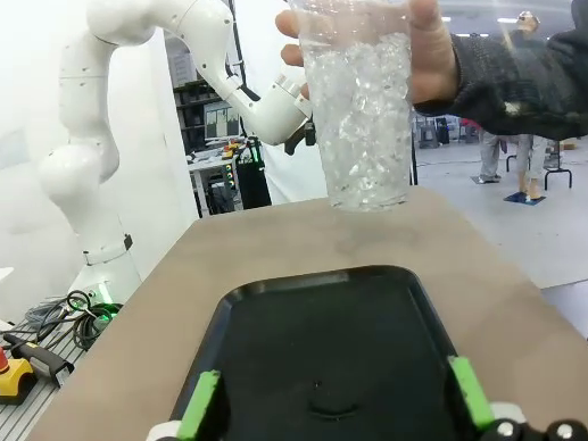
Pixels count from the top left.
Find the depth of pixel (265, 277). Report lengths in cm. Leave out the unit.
61.1

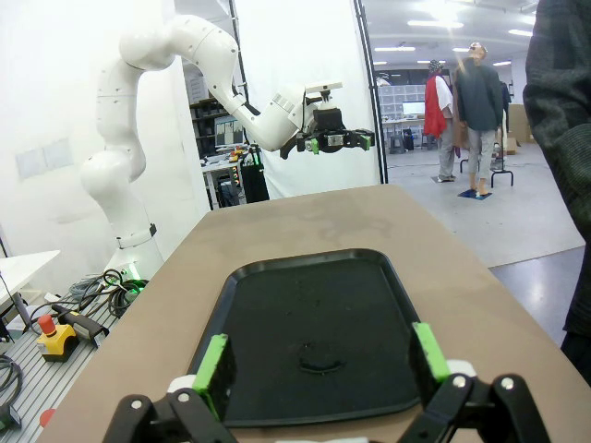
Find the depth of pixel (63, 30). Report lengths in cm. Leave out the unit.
143.2

